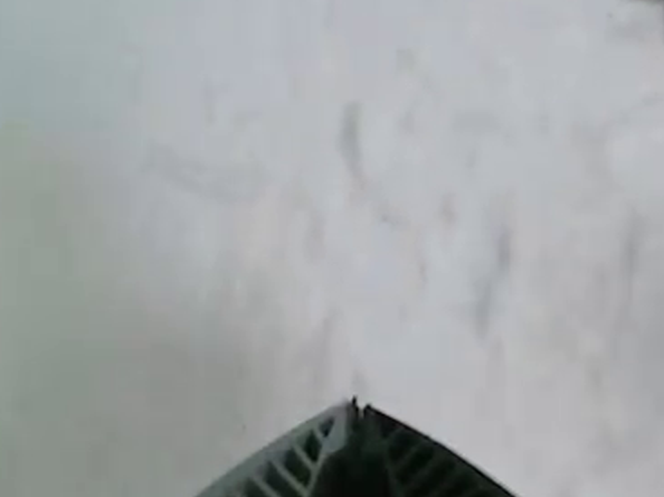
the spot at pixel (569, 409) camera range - 17 cm
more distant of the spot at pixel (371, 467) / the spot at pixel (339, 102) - The spot at pixel (339, 102)
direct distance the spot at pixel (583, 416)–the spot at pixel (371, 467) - 7 cm
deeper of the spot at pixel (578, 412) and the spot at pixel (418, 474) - The spot at pixel (578, 412)
